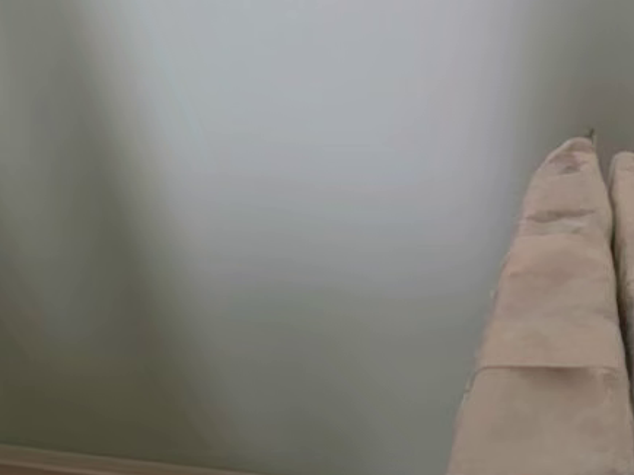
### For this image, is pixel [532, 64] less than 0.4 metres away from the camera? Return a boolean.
false

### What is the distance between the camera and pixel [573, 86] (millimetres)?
approximately 566 millimetres

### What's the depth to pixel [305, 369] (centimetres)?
approximately 79.6 centimetres

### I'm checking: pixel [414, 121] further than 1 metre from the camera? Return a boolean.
false

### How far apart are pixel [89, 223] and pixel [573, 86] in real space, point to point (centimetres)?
approximately 38.3 centimetres

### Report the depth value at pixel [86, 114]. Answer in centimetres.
approximately 68.8 centimetres

